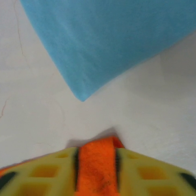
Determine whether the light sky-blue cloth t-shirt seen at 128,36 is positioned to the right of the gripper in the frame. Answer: yes
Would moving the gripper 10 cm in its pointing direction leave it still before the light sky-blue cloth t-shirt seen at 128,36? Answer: no
